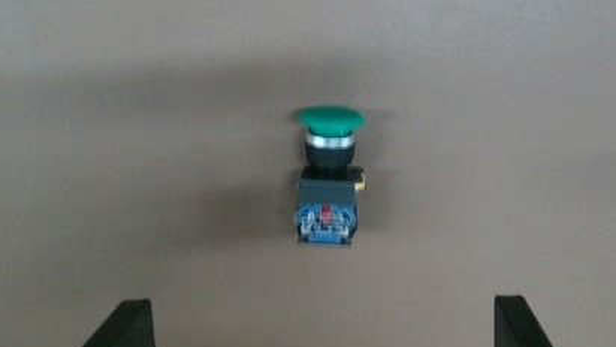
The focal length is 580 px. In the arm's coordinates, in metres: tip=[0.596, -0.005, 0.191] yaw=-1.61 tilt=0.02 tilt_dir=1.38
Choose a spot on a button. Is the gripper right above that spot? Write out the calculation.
Button: pixel (331, 175)
Spot straight below the gripper: (346, 166)
Error right in the picture ≈ -0.009 m
Error up in the picture ≈ -0.005 m
Picture right, in the arm's axes = (cos(yaw), sin(yaw)) = (cos(-1.61), sin(-1.61)) = (-0.039, -0.999)
Picture up, in the arm's axes = (-sin(yaw), cos(yaw)) = (0.999, -0.039)
Move = error right × picture right + error up × picture up = -0.009 × (-0.039, -0.999) + (-0.005) × (0.999, -0.039) = (-0.005, 0.009) m
Target = tip + move = (0.596, -0.005) + (-0.005, 0.009) = (0.591, 0.004) m
Distance to move = √((-0.005)² + 0.009²) = 0.010 m
Lined up (within 0.02 m)? 0.010 < 0.02, so yes
